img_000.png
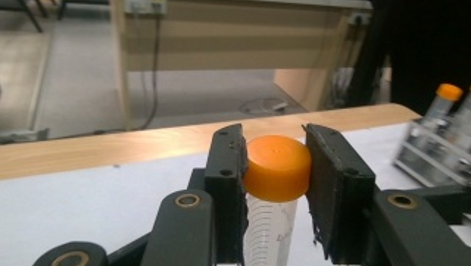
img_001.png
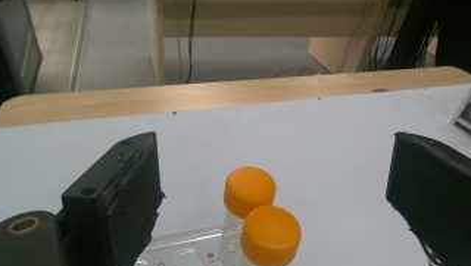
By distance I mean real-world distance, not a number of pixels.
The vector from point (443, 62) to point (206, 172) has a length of one hundred forty-five centimetres.
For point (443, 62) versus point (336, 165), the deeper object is point (443, 62).
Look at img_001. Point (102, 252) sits six centimetres from the camera.
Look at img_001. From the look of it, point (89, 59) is two hundred one centimetres from the camera.
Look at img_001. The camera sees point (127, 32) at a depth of two hundred forty-three centimetres.
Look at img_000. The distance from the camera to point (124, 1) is one hundred thirty-five centimetres.
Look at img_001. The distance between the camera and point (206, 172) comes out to thirty-one centimetres.
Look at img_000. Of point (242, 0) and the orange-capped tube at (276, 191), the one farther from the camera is point (242, 0).
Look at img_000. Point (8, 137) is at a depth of one hundred fifty centimetres.
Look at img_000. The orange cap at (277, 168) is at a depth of nine centimetres.
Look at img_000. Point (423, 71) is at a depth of one hundred thirty-one centimetres.
